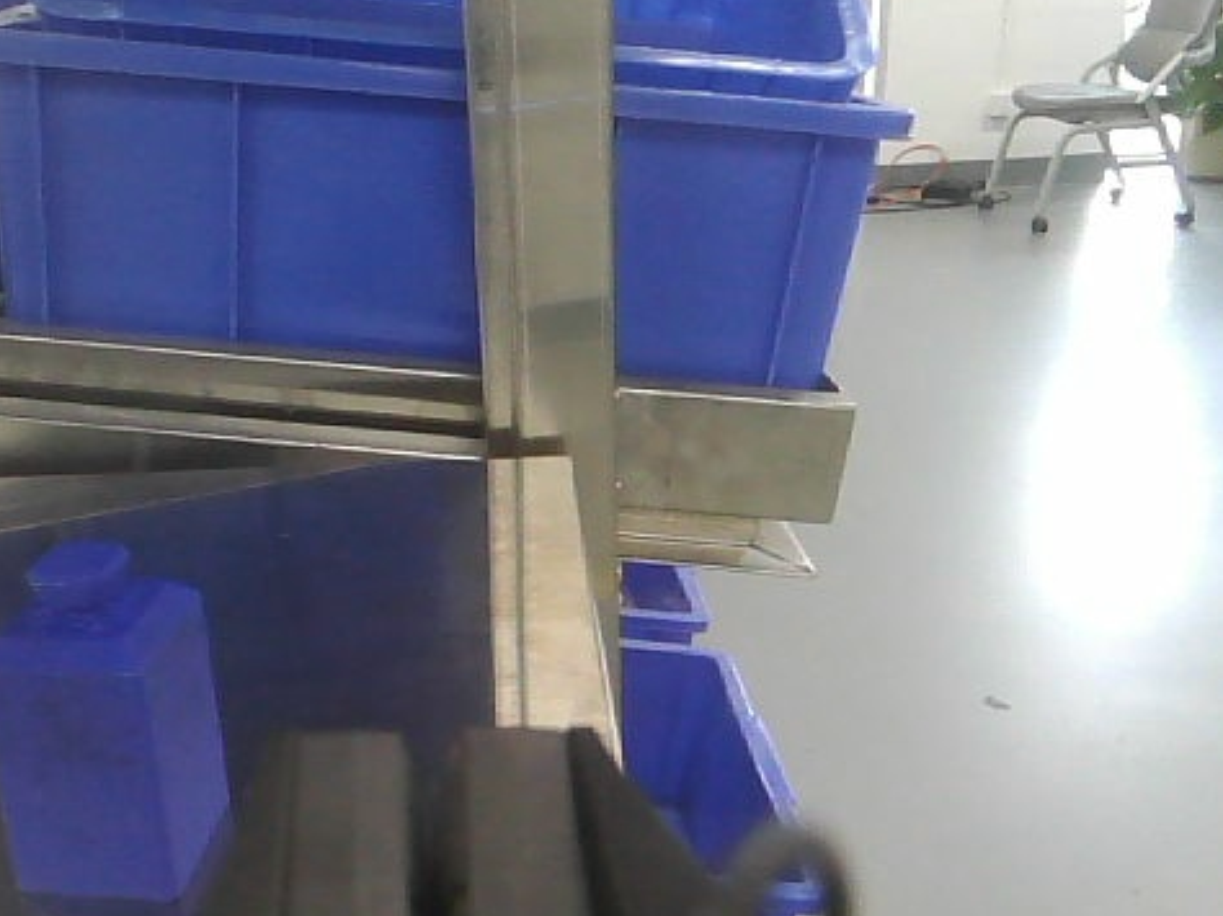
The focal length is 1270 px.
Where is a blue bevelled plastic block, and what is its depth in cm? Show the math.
Position in the image: (99, 687)
Opposite edges: (74, 542), (125, 899)
Apparent span = √((125 − 74)² + (899 − 542)²) = 361 px
Physical span ≈ 9.3 cm
Depth = focal length × physical span ÷ apparent span = 1270 × 9.3 ÷ 361 = 32.7 cm
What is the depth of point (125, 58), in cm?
61.6
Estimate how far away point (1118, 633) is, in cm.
180.7
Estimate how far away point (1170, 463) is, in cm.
228.8
